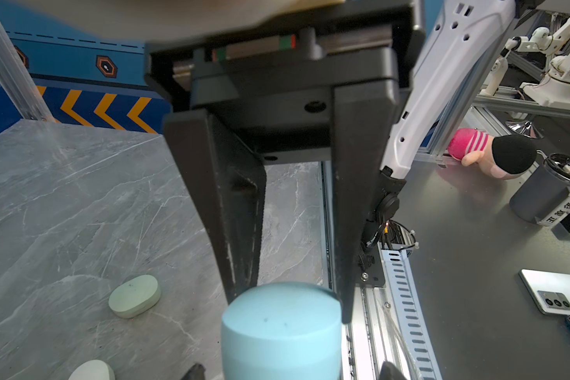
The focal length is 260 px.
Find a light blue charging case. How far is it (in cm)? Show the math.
Pixel: (282, 321)
Edge pixels: (221, 350), (340, 350)
Size in the image = 340 − 221 = 119 px
Real size ≈ 3.6 cm
Distance from the camera = focal length × real size / size in the image = 260 × 3.6 / 119 = 7.9 cm
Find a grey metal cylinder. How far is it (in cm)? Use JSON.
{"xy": [555, 183], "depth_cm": 48.3}
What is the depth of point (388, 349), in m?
0.357
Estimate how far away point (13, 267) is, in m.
0.377
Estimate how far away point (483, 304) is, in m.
0.414
